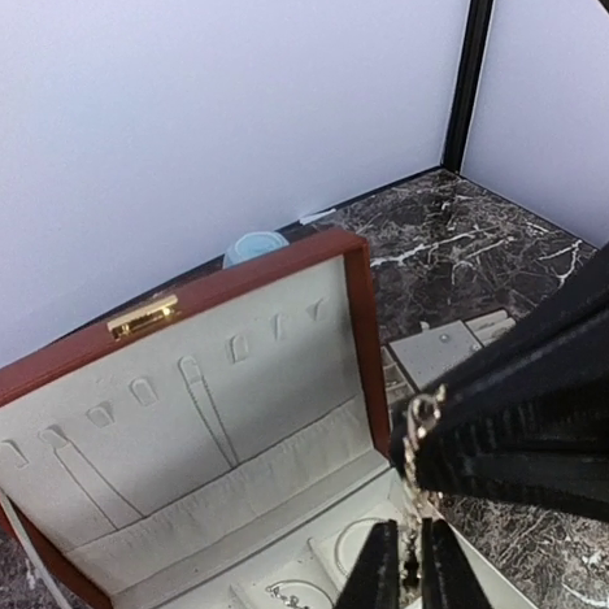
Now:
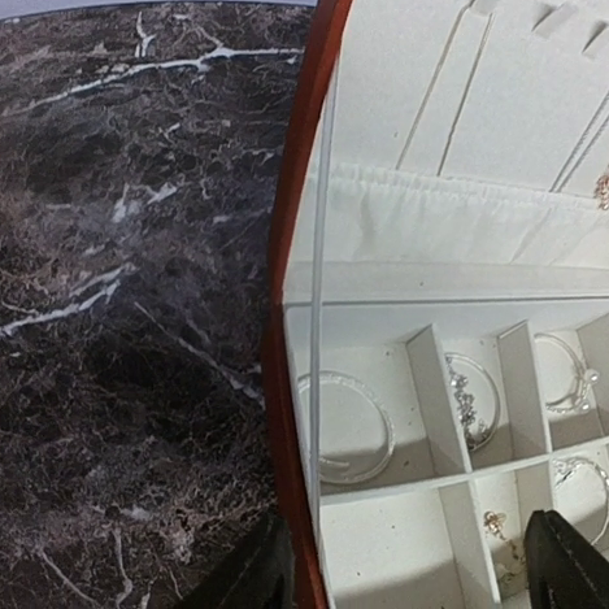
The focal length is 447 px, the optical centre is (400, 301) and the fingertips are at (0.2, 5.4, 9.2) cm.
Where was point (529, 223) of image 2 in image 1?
[240, 492]
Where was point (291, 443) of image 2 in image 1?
out of view
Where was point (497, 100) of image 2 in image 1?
[125, 466]
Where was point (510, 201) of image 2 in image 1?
[207, 496]
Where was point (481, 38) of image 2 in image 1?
[78, 453]
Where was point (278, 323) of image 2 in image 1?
out of view
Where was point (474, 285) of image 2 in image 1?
[236, 549]
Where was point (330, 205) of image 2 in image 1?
[100, 565]
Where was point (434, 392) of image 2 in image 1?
out of view
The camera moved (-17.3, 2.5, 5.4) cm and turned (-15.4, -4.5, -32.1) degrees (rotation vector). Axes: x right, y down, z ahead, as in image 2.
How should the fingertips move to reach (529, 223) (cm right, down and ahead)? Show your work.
Match in image 1: (240, 492)
Lens distortion: too large to triangulate
Estimated depth: about 21.2 cm
Right of the camera: about 6.4 cm
Down from the camera: about -3.8 cm
From the fingertips = (right, down, depth) - fingertips = (6.4, -3.8, 21.2) - (0.2, 5.4, 9.2) = (6.2, -9.2, 12.0) cm
Is that point where the fingertips would close? no
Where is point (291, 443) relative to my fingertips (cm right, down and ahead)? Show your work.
Match in image 1: out of view, so can't triangulate
Estimated depth: about 16.2 cm
Right of the camera: about -4.2 cm
Down from the camera: about 5.4 cm
From the fingertips = (right, down, depth) - fingertips = (-4.2, 5.4, 16.2) - (0.2, 5.4, 9.2) = (-4.4, 0.0, 7.0) cm
Is that point where the fingertips would close? no
